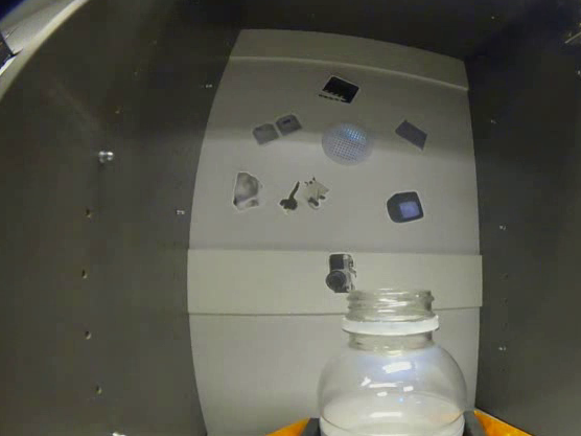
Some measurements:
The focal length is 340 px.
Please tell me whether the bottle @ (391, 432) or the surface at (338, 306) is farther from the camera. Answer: the surface at (338, 306)
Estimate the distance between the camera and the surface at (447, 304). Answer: 0.334 meters
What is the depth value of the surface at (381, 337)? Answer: 0.107 meters
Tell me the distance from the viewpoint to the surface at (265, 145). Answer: 0.392 meters
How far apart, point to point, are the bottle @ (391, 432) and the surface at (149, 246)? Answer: 0.223 meters
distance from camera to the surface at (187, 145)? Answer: 0.331 meters
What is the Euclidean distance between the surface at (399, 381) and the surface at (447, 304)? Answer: 0.277 meters
